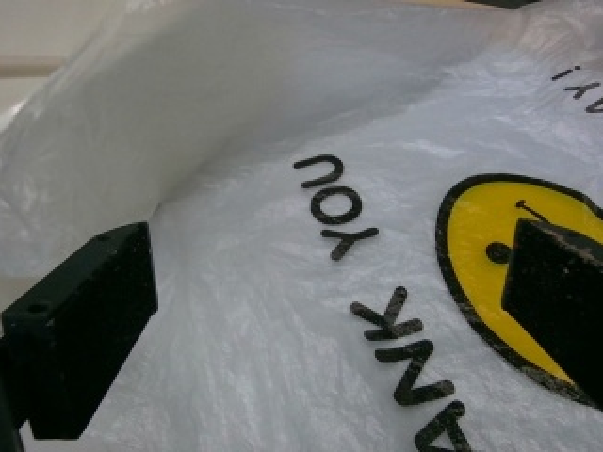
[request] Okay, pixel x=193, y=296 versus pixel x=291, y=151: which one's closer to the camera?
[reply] Pixel x=193, y=296.
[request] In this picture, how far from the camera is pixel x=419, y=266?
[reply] About 0.201 meters.
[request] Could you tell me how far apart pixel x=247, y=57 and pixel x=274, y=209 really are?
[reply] About 0.097 meters.
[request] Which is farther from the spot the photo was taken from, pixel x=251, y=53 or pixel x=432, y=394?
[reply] Pixel x=251, y=53.
